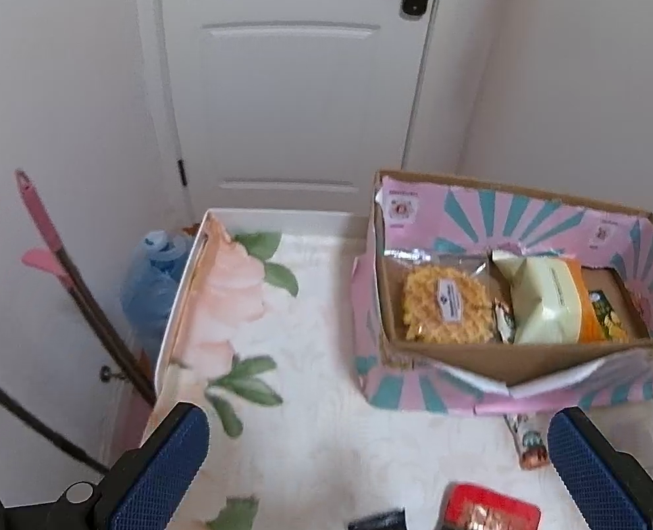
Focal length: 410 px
| line length the surface at (69, 111) to the waffle pack at (443, 302) | 34.4 in |
| range the small brown sachet at (530, 440) to the table at (282, 417) | 7.9 in |
| proximity winner the waffle pack at (443, 302) vs the pink-handled mop at (51, 246) | the waffle pack |
| farther from viewpoint the surface at (603, 83) vs the cardboard box at (538, 361) | the surface at (603, 83) |
| the small brown sachet at (530, 440) depth value | 10.7 in |
| the table at (282, 417) camera range | 11.7 in |
| estimated depth of the surface at (496, 98) | 38.0 in |
